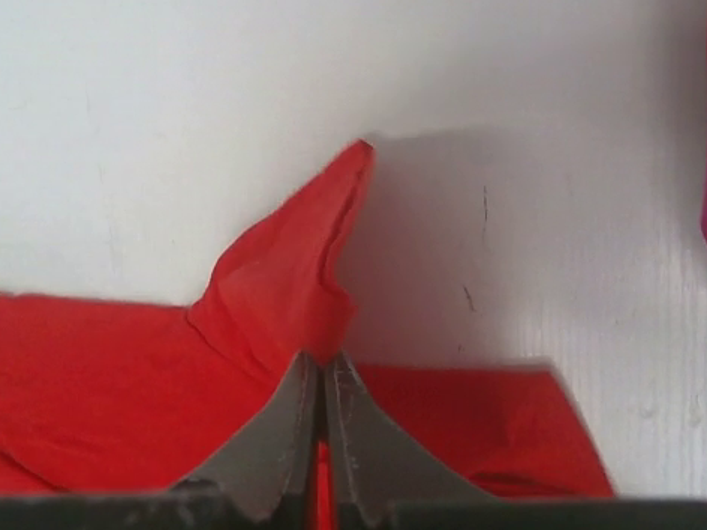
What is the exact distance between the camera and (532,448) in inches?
10.44

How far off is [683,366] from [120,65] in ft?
1.047

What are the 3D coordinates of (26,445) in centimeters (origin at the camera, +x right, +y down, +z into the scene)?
(-24.2, 13.4, 41.4)

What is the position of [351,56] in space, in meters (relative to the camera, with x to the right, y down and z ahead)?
(-0.001, -0.095, 0.268)

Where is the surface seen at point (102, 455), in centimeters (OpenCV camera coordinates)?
(-16.9, 12.9, 38.0)

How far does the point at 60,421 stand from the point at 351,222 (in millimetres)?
266

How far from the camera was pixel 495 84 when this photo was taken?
0.809 ft

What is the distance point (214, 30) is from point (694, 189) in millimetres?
230

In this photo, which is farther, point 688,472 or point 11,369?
point 11,369

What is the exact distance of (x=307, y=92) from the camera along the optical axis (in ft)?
0.918

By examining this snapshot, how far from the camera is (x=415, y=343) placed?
0.929 feet

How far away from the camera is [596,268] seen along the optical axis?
0.248 m

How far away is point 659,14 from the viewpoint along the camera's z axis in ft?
0.725

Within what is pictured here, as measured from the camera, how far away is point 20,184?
0.375 meters

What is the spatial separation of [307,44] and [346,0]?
27mm

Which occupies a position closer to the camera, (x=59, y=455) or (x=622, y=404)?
(x=622, y=404)

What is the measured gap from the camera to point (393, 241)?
278mm

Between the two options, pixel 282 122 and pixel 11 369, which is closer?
pixel 282 122

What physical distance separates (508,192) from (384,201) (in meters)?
0.056

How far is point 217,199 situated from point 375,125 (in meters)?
0.098

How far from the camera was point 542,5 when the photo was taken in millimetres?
234
